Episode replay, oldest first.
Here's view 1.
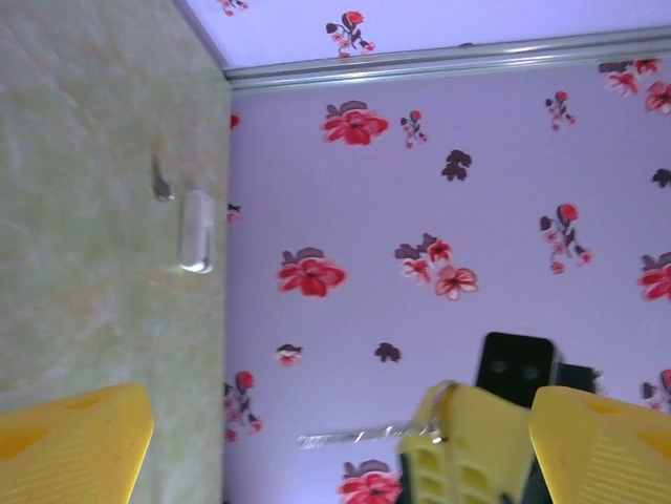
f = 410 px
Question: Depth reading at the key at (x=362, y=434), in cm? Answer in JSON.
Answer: {"answer_cm": 65.4}

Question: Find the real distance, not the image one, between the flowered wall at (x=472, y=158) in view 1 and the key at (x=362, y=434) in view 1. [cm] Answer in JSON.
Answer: {"answer_cm": 49.0}

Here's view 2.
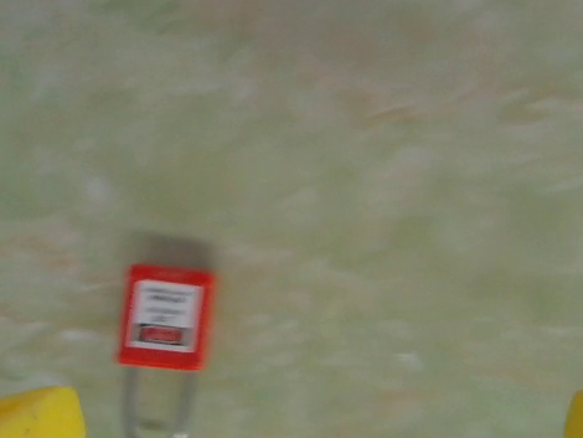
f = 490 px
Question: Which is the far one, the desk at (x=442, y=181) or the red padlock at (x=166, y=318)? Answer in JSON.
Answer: {"answer": "desk"}

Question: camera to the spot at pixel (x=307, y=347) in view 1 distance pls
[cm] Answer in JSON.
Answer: {"answer_cm": 69.2}

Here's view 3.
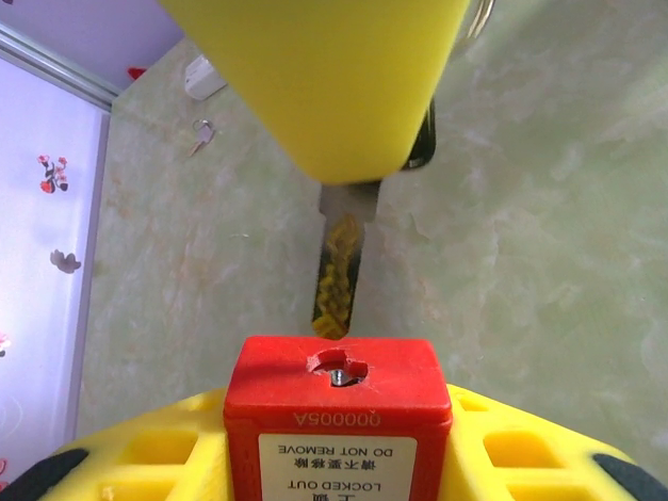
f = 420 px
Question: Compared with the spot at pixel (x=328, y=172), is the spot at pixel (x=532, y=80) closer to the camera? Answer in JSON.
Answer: {"answer": false}

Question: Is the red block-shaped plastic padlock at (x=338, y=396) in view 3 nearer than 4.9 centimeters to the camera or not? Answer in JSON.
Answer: {"answer": false}

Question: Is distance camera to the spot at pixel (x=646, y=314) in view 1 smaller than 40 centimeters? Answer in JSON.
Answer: {"answer": false}

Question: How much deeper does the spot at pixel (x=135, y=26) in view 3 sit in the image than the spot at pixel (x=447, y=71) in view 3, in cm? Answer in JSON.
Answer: {"answer_cm": 31.3}

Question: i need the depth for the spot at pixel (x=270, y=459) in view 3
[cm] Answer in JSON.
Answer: {"answer_cm": 7.2}

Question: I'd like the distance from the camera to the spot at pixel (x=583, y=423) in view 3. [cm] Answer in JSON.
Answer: {"answer_cm": 22.1}

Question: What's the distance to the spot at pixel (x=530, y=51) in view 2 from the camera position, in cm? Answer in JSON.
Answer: {"answer_cm": 26.7}

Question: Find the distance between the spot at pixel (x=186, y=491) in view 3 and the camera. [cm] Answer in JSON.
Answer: {"answer_cm": 5.4}

